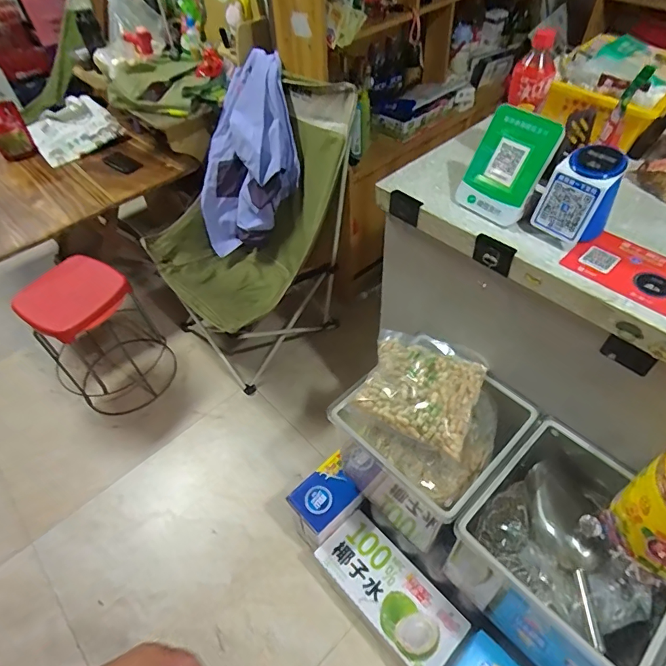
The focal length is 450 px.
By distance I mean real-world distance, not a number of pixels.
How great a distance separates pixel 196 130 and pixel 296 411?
3.600ft

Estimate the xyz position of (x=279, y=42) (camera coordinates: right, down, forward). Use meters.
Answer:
(-0.156, -0.845, 1.296)

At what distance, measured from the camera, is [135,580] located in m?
1.344

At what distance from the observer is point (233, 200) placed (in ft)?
5.451

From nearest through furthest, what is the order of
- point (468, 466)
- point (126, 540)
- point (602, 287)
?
point (602, 287), point (468, 466), point (126, 540)

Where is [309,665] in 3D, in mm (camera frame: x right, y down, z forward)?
(-60, 852, 1140)

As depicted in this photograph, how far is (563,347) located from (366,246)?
1066 mm

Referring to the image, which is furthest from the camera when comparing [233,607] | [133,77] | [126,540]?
[133,77]

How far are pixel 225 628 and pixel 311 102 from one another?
155.0cm

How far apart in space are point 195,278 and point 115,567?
3.244 ft

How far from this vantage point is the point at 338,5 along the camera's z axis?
1.155 m

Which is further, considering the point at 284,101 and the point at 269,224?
the point at 269,224

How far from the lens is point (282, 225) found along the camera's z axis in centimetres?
166.7

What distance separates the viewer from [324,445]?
4.860ft

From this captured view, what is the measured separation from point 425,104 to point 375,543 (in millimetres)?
1413

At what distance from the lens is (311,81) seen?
1.323 m

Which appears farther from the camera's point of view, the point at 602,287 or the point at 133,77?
the point at 133,77

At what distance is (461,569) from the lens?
3.522ft

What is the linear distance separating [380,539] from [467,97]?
1591 mm

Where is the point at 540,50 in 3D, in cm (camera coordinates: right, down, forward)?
(32.1, -43.7, 68.8)

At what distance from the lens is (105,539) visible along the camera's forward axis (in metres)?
1.406

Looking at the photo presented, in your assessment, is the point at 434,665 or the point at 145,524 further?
the point at 145,524

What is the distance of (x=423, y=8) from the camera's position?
1.456 meters
